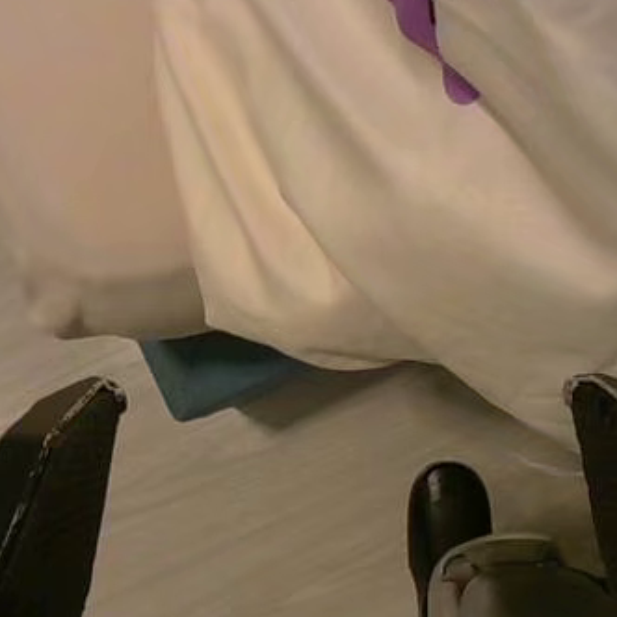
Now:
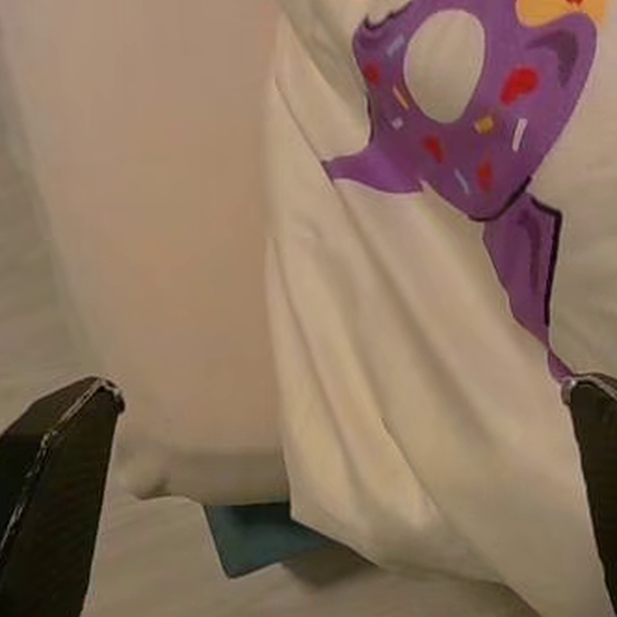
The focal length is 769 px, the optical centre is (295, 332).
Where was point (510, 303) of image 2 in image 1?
[396, 17]
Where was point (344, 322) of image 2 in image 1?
[236, 98]
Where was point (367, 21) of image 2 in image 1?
out of view
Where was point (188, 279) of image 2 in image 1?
[73, 87]
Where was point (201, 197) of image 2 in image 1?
out of view
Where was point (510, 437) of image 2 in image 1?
[408, 175]
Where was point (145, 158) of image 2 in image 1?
out of view
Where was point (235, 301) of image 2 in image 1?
[127, 106]
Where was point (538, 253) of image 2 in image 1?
out of view
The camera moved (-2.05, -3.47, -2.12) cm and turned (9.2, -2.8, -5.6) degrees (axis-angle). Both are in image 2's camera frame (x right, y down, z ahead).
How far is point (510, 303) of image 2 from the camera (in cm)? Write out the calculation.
Same point in image 1: (396, 17)
Lens distortion: small
Without the rotation = (396, 17) rotated by (-9.2, 2.8, 5.6) degrees = (452, 164)
Parallax in y = 164 - 303 = -139 px
Pixels from centre = 164 - 332 = -168 px
Depth = (focal length · move down - pixels from centre · move ahead) / parallax = (769 · (-3.47) - (-168) · (-2.12)) / (-139) = (-2668.43 - 356.16) / (-139) = -3024.59 / (-139) = 21.8 cm
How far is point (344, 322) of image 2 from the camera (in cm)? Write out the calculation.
Same point in image 1: (236, 98)
Lens distortion: small
Without the rotation = (236, 98) rotated by (-9.2, 2.8, 5.6) degrees = (291, 225)
Parallax in y = 225 - 322 = -97 px
Pixels from centre = 225 - 332 = -107 px
Depth = (focal length · move down - pixels from centre · move ahead) / parallax = (769 · (-3.47) - (-107) · (-2.12)) / (-97) = (-2668.43 - 226.84) / (-97) = -2895.27 / (-97) = 29.8 cm
